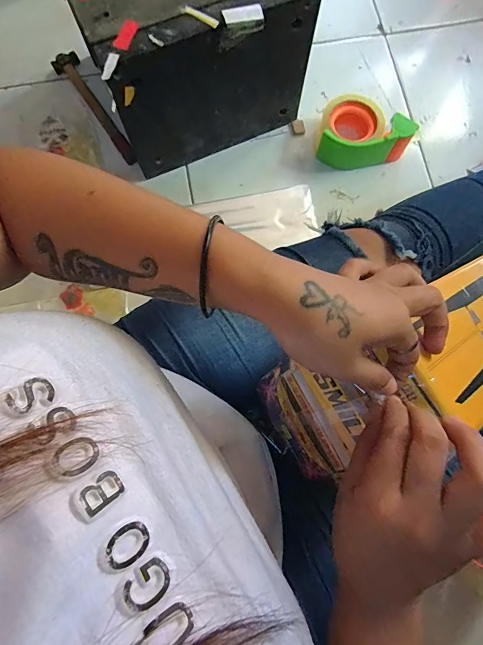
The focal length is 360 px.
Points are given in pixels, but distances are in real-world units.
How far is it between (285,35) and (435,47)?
383 mm

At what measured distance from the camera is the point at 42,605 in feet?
0.409

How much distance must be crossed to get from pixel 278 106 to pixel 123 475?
601 mm

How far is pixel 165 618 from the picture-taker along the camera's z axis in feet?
0.468

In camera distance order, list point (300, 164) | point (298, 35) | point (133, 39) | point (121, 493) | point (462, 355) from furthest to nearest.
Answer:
point (300, 164) → point (298, 35) → point (133, 39) → point (462, 355) → point (121, 493)

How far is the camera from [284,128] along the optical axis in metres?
0.623

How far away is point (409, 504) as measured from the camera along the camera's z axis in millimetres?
188

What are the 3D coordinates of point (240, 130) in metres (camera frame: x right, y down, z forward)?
(-0.002, -0.315, 0.593)

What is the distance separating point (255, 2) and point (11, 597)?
0.566m

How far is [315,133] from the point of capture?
2.047ft

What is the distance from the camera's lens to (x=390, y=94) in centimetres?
64.8

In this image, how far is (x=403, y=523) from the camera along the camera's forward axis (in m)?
0.188

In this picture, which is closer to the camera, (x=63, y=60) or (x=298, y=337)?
(x=298, y=337)

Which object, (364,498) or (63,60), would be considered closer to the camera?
(364,498)

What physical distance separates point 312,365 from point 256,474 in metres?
0.155

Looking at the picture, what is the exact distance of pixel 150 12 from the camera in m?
0.423

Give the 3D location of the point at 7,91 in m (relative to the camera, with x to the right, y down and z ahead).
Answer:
(-0.415, -0.408, 0.640)

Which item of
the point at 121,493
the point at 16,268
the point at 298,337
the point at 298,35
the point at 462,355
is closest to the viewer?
the point at 121,493

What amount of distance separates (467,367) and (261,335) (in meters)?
0.179

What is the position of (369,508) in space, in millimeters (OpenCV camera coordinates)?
(69, 99, 193)

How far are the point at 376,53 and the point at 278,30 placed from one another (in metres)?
0.308

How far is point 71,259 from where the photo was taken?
22.2cm

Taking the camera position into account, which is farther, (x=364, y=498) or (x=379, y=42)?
(x=379, y=42)
